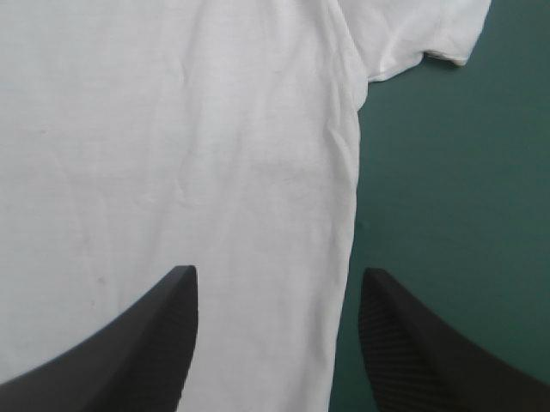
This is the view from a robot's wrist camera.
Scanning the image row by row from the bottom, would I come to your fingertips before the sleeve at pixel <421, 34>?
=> yes
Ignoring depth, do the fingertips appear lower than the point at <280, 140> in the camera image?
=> yes
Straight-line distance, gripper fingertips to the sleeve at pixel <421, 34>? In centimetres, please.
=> 18.9
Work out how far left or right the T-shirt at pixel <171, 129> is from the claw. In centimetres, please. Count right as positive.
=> -6.3
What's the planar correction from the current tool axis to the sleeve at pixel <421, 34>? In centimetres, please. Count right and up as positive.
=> (8.2, 6.8)
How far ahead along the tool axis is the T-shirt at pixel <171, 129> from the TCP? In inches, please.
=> 5.7
